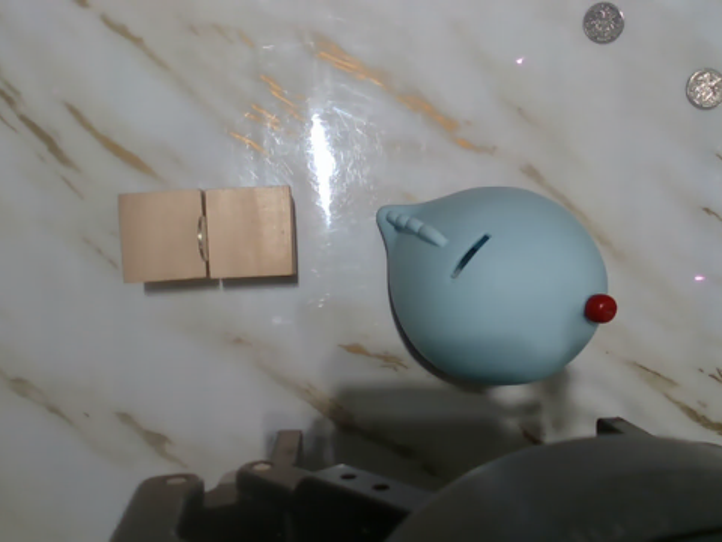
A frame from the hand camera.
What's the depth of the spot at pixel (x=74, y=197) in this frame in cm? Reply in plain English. 41.7 cm or so.
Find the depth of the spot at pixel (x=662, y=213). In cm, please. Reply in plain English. Roughly 43.4 cm.
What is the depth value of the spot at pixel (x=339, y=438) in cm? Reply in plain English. 42.8 cm from the camera.
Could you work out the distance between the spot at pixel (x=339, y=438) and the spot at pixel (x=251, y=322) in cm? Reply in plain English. It's about 9.1 cm.
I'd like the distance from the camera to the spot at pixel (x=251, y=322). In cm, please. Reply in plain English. About 42.4 cm from the camera.
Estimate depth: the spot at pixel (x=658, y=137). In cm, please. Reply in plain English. 43.3 cm from the camera.
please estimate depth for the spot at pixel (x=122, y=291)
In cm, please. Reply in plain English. Estimated at 42.0 cm.
